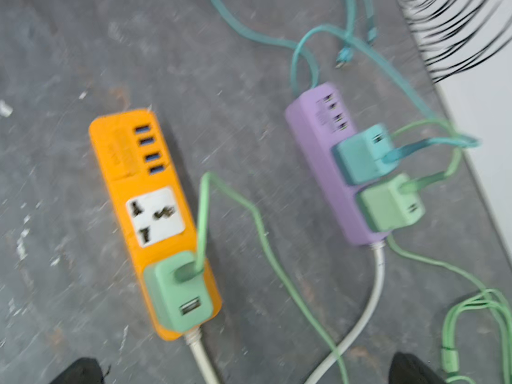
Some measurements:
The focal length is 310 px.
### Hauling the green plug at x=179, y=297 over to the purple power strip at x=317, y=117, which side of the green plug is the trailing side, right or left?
left

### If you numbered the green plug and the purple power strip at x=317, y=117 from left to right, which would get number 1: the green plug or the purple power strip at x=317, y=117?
the green plug

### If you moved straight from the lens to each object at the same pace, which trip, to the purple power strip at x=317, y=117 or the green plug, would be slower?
the purple power strip

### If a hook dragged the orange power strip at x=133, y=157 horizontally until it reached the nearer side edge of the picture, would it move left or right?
left

